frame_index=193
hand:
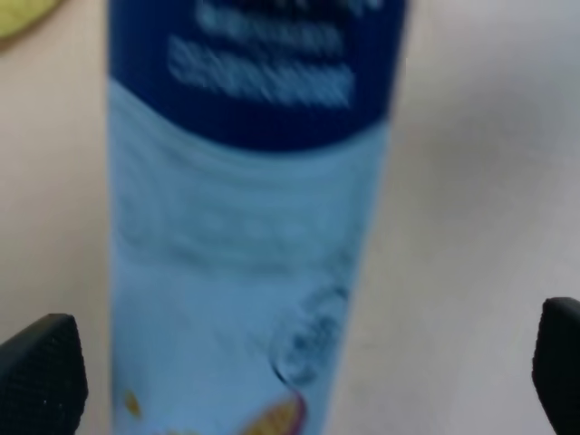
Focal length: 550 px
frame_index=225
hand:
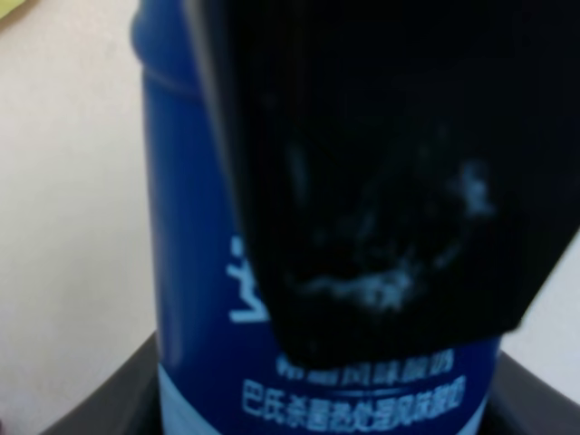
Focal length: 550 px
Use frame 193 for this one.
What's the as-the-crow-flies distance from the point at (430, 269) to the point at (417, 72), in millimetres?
around 138 millimetres

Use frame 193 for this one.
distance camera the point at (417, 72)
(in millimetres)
around 388 millimetres

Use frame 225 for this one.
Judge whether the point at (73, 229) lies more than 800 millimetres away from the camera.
no

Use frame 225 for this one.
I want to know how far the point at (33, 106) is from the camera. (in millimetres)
around 398 millimetres

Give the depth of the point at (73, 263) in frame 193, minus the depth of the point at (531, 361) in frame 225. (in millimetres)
78 millimetres

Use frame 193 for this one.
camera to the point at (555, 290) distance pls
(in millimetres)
around 348 millimetres

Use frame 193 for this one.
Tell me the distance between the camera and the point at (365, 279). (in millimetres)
around 365 millimetres

